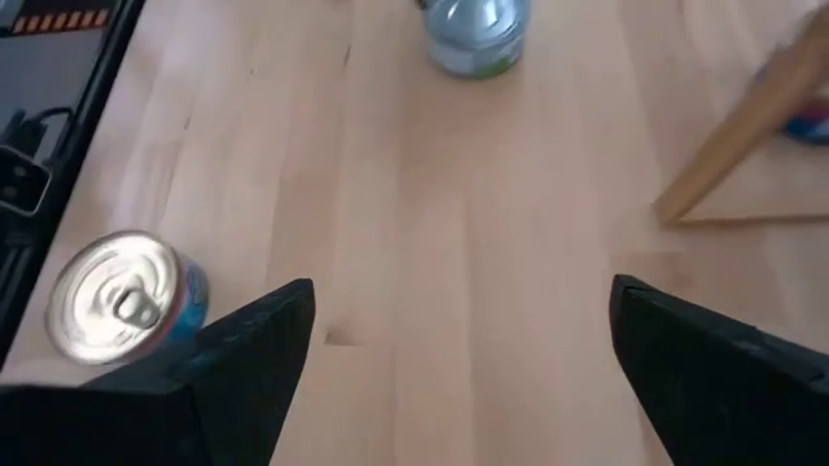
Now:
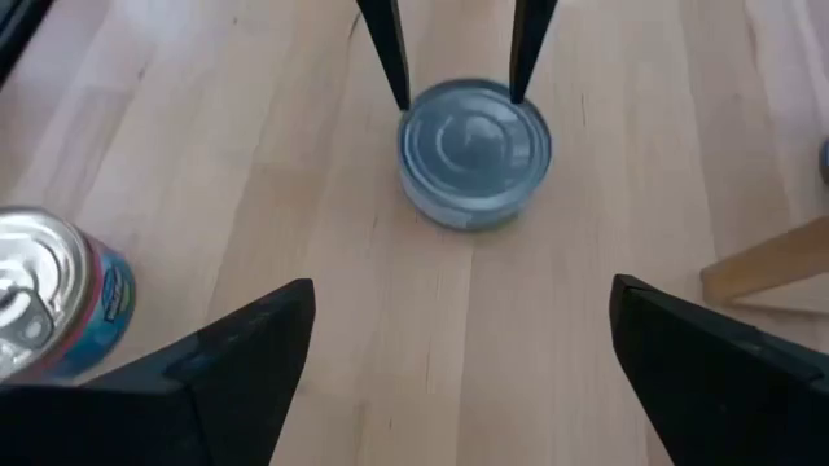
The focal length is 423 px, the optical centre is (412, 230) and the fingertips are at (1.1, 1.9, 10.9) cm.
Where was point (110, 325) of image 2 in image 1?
[196, 307]
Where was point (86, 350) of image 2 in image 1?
[181, 329]
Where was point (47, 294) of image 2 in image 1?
[151, 290]
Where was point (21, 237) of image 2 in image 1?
[129, 254]
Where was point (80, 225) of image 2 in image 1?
[164, 240]
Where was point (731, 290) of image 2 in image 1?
[676, 206]
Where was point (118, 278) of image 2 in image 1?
[196, 276]
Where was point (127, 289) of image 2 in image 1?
[203, 282]
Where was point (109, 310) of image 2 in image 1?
[194, 297]
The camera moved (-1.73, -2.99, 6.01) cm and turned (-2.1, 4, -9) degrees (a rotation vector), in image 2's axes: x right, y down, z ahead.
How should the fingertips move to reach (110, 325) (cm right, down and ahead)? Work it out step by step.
Match in image 1: (196, 307)
Lens distortion: small
Corrected for the turn = (196, 307) rotated by (2.1, -4, 9) degrees = (150, 256)
Shift in y = 256 - 325 = -69 px
Pixels from centre = 256 - 230 = 26 px
Depth = (focal length * move down - pixels from centre * move ahead) / shift = (423 * (-2.99) - 26 * 6.01) / (-69) = (-1264.77 - 156.26) / (-69) = -1421.03 / (-69) = 20.6 cm
Right of the camera ~ -14.9 cm
Down from the camera ~ 4.7 cm
Offset = (right, down, depth) - fingertips = (-14.9, 4.7, 20.6) - (1.1, 1.9, 10.9) = (-16.0, 2.8, 9.7) cm
Would closing now pinch that exact spot? no
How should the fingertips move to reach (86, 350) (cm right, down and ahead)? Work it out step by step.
Match in image 1: (181, 329)
Lens distortion: small
Corrected for the turn = (181, 329) rotated by (2.1, -4, 9) degrees = (131, 276)
Shift in y = 276 - 350 = -74 px
Pixels from centre = 276 - 230 = 46 px
Depth = (focal length * move down - pixels from centre * move ahead) / shift = (423 * (-2.99) - 46 * 6.01) / (-74) = (-1264.77 - 276.46) / (-74) = -1541.23 / (-74) = 20.8 cm
Right of the camera ~ -16.3 cm
Down from the camera ~ 6.0 cm
Offset = (right, down, depth) - fingertips = (-16.3, 6.0, 20.8) - (1.1, 1.9, 10.9) = (-17.4, 4.1, 9.9) cm
Would closing now pinch that exact spot? no
